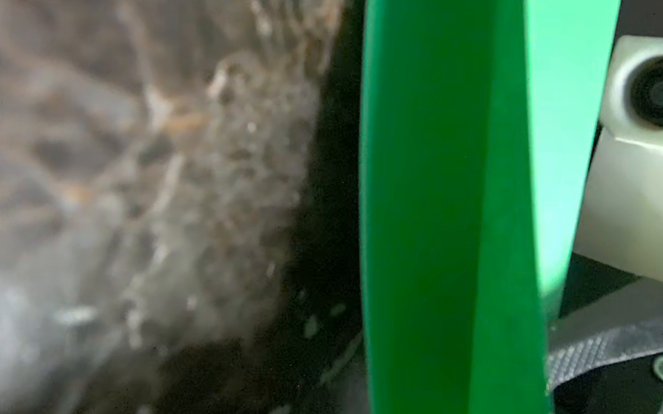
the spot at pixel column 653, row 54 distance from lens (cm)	13.1
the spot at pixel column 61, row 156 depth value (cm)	3.8
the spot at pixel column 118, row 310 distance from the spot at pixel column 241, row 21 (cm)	2.7
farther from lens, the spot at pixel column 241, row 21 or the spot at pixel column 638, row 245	spot at pixel column 638, row 245
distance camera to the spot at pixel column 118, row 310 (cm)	4.4
